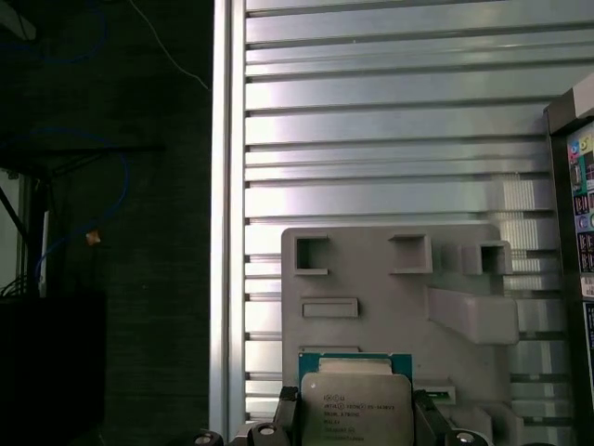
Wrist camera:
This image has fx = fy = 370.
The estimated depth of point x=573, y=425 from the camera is 34.8 cm.
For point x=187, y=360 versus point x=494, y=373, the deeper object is point x=187, y=360.
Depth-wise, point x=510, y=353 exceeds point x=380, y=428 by 21.6 cm.
